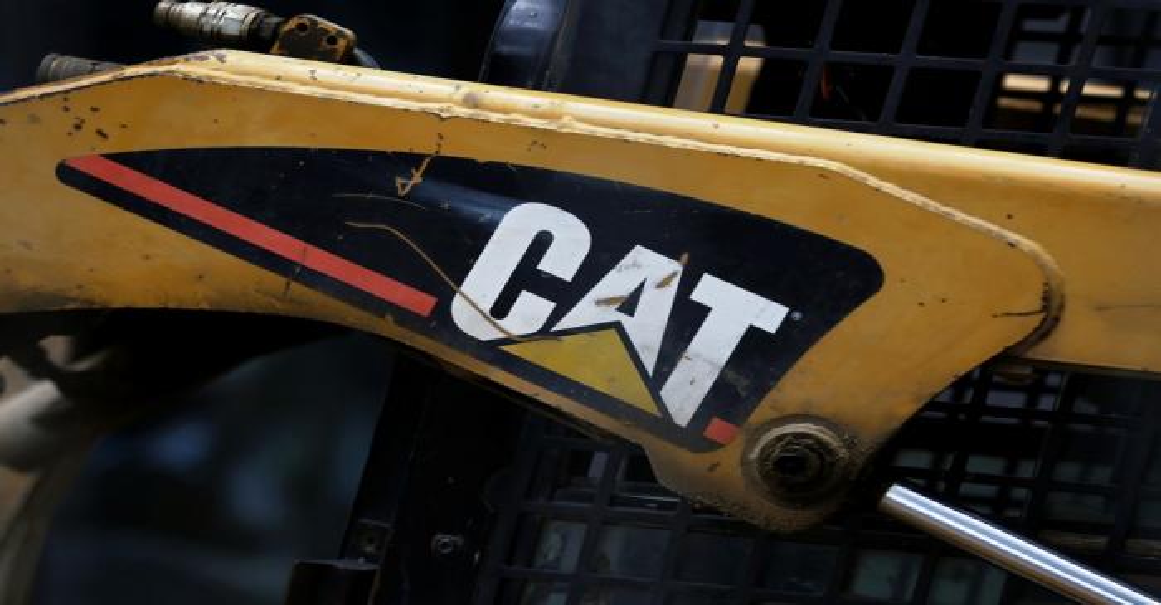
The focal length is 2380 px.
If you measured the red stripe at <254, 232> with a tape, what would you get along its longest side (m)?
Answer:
0.3 meters
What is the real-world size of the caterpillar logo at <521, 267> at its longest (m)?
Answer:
0.6 meters
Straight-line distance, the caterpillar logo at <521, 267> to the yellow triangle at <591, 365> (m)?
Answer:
0.1 meters
